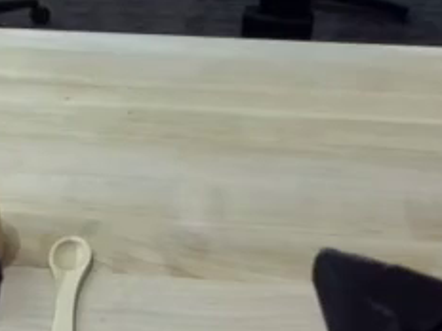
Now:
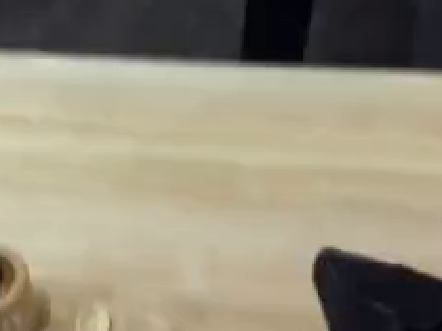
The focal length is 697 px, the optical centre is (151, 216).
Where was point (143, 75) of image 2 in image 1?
[135, 45]
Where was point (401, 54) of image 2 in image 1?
hidden
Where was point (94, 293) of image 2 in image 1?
[74, 229]
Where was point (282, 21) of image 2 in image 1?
hidden
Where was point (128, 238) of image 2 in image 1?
[116, 178]
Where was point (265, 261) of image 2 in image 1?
[277, 200]
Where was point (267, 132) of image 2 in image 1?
[272, 91]
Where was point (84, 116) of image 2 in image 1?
[69, 77]
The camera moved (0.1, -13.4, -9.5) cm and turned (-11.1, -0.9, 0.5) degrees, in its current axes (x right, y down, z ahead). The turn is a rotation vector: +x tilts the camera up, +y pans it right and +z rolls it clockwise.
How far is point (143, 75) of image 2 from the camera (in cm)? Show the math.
Same point in image 1: (135, 45)
Lens distortion: small
Corrected for the turn = (135, 45) rotated by (11.1, 0.9, -0.5) degrees = (143, -107)
Disparity in y = -107 - 75 = -182 px
Pixels from centre = -107 - 216 = -323 px
Depth = (focal length * move down - pixels from centre * move ahead) / disparity = (697 * (-13.4) - (-323) * (-9.5)) / (-182) = (-9339.8 - 3068.5) / (-182) = -12408.3 / (-182) = 68.2 cm
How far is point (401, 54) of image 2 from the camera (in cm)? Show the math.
Same point in image 1: hidden, so can't triangulate
Estimated depth: about 207.0 cm
